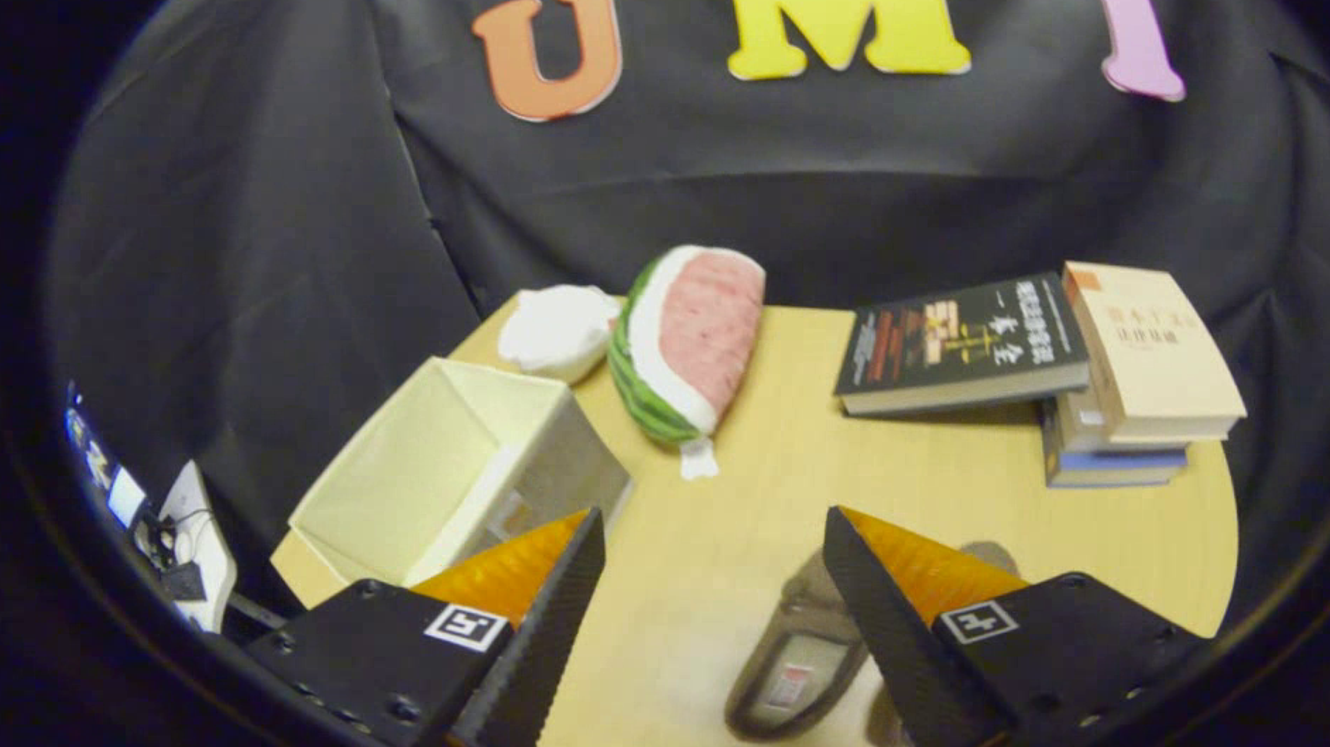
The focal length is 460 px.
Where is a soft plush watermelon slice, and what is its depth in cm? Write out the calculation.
Pixel: (685, 332)
Edges: (618, 319), (747, 362)
Size in pixels = sqrt((747 - 618)**2 + (362 - 319)**2) = 136 px
True size ~ 14.5 cm
Distance = focal length * true size / size in pixels = 460 * 14.5 / 136 = 49.0 cm
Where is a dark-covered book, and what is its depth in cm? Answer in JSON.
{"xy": [967, 346], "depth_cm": 41.4}
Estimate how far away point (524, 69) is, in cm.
68.5
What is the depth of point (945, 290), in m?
0.699
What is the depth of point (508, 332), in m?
0.541
